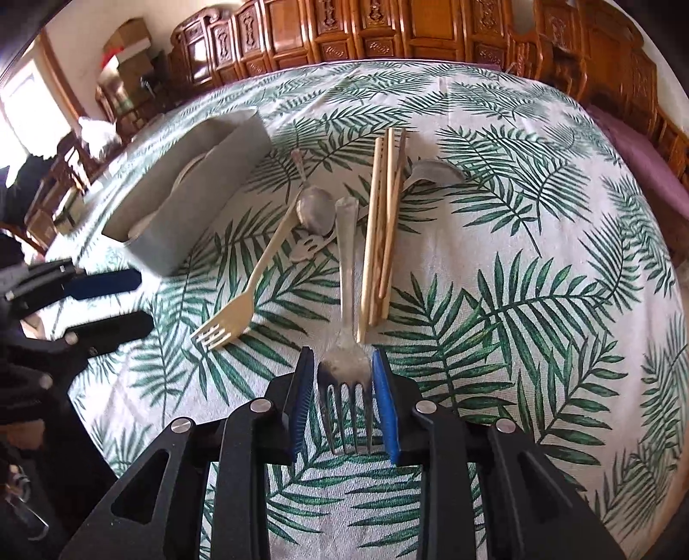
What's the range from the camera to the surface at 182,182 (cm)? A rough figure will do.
18

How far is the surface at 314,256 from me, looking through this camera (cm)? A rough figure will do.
18

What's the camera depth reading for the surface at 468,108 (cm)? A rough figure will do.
26

